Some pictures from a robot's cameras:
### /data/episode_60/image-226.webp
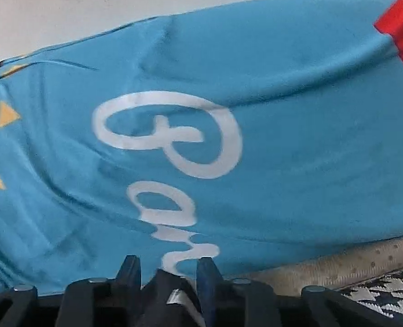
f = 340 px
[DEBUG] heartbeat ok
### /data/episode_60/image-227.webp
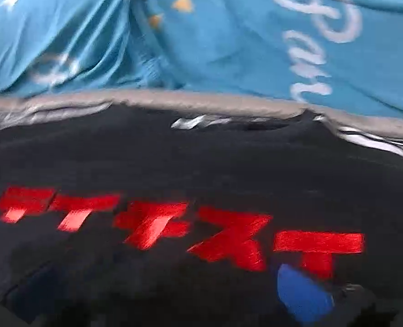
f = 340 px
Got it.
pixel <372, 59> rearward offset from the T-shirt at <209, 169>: 6.8cm
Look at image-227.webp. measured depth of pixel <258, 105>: 30.3cm
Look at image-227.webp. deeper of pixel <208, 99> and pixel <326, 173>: Pixel <208, 99>
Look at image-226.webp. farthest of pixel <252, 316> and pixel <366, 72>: Pixel <366, 72>
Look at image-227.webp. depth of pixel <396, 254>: 15.0cm
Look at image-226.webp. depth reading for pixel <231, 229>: 20.5cm
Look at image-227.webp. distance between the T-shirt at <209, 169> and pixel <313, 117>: 10.9cm
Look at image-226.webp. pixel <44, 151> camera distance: 20.2cm
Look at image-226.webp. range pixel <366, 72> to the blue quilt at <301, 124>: 5.5cm
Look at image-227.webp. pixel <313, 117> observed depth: 26.6cm
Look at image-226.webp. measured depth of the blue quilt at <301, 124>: 19.2cm
